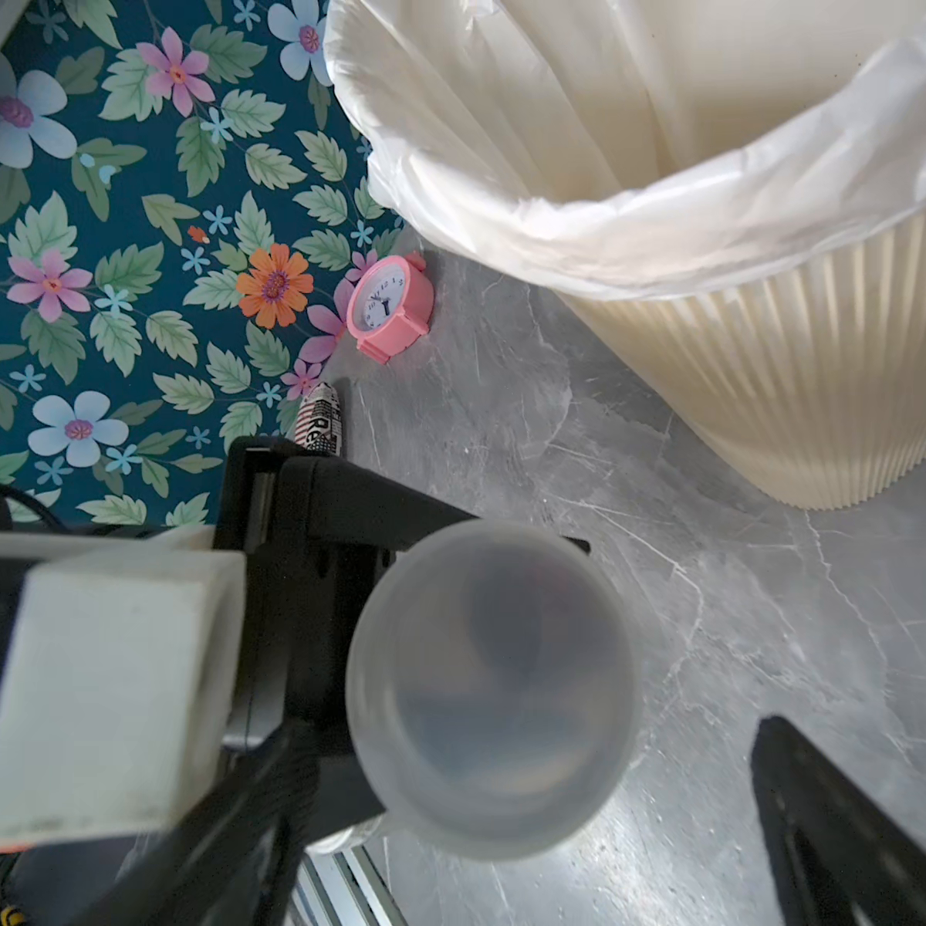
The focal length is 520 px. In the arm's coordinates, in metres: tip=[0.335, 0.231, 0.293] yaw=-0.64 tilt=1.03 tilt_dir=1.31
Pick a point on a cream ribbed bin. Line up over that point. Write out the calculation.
Cream ribbed bin: pixel (826, 368)
Spot straight below the gripper: (767, 737)
Gap right in the picture ≈ 0.066 m
Gap up in the picture ≈ 0.094 m
Picture right, in the arm's axes = (cos(yaw), sin(yaw)) = (cos(-0.64), sin(-0.64)) = (0.802, -0.597)
Picture up, in the arm's axes = (-sin(yaw), cos(yaw)) = (0.597, 0.802)
Move = gap right · picture right + gap up · picture up = 0.066 · (0.802, -0.597) + 0.094 · (0.597, 0.802) = (0.109, 0.036) m
New position = tip + move = (0.335, 0.231) + (0.109, 0.036) = (0.444, 0.267) m
Distance to move = √(0.109² + 0.036²) = 0.115 m
Already lined up (within 0.02 m)? 0.115 ≥ 0.02, so no
